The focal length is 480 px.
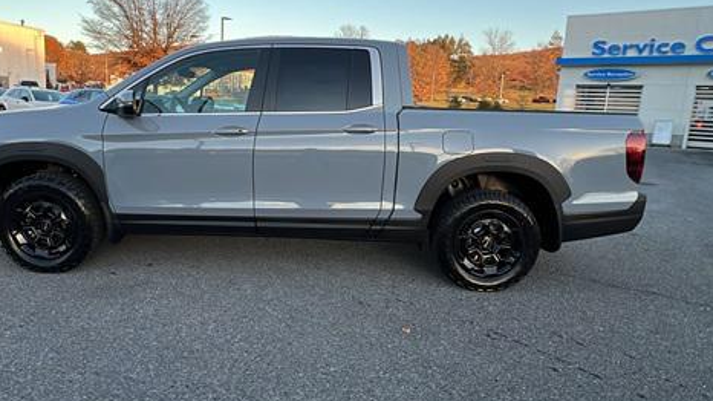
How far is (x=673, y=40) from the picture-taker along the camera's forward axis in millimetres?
18339

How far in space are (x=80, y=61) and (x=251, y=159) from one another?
84517 mm

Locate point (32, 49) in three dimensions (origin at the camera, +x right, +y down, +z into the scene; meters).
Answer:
(-39.25, -18.28, 53.22)

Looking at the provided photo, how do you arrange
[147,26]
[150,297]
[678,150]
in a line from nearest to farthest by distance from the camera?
1. [150,297]
2. [678,150]
3. [147,26]

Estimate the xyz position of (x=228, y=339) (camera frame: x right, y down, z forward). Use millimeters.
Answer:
(-797, 857, 2909)

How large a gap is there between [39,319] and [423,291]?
2.75 meters

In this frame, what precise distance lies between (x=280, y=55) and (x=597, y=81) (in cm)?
1905

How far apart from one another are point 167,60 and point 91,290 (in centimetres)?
188

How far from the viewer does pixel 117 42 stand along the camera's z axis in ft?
82.3

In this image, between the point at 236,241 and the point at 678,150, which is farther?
the point at 678,150

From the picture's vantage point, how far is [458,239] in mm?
3841

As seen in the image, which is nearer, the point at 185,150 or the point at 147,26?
the point at 185,150

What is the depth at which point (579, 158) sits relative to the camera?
12.4 ft

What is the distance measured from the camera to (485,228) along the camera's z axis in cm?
390

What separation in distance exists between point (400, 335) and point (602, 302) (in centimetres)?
177

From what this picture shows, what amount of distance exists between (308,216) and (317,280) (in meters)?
0.57

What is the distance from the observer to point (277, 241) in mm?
4816

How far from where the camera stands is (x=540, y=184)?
3.81 meters

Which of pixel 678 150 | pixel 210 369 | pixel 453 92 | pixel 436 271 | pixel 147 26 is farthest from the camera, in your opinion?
pixel 453 92

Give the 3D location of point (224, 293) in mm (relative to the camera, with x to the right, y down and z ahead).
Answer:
(-1008, 701, 3542)

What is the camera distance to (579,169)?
379 centimetres

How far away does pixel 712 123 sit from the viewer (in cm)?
1853

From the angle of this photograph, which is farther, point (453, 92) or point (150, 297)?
point (453, 92)
